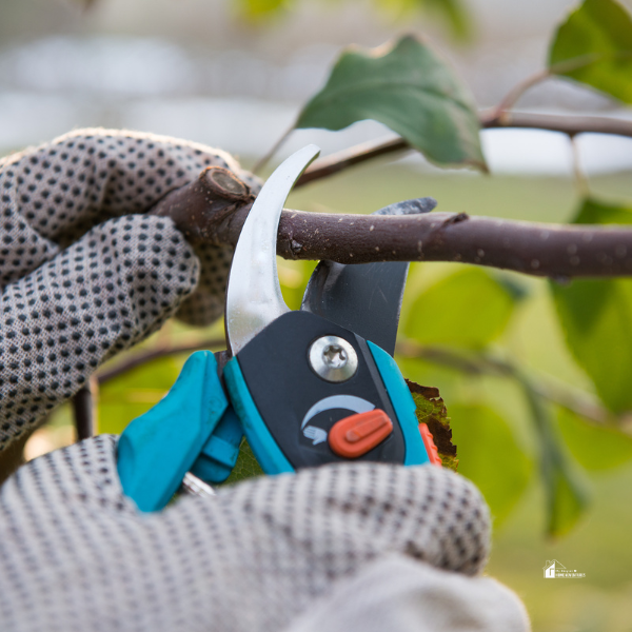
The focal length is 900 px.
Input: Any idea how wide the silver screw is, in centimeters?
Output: 1.5
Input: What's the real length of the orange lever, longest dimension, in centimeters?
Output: 1.8
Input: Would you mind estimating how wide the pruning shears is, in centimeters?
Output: 6.9
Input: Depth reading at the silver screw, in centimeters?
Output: 26.3
